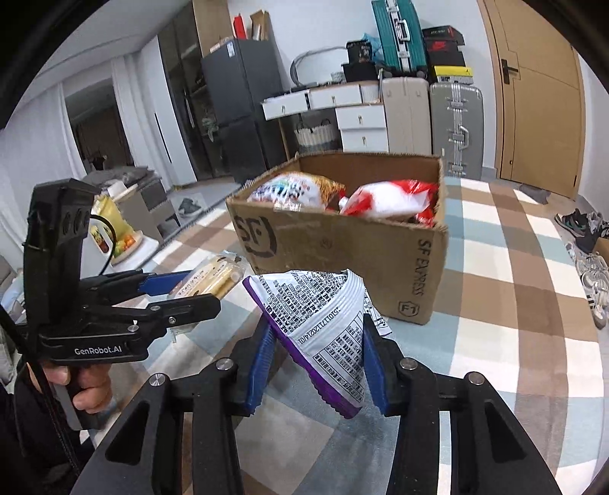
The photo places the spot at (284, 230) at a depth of 23 cm.
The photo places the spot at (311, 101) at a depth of 186 cm.
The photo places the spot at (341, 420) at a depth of 17 cm.
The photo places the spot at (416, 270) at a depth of 18 cm.
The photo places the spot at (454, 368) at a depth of 18 cm.
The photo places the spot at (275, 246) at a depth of 26 cm.
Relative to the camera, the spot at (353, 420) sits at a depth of 16 cm.
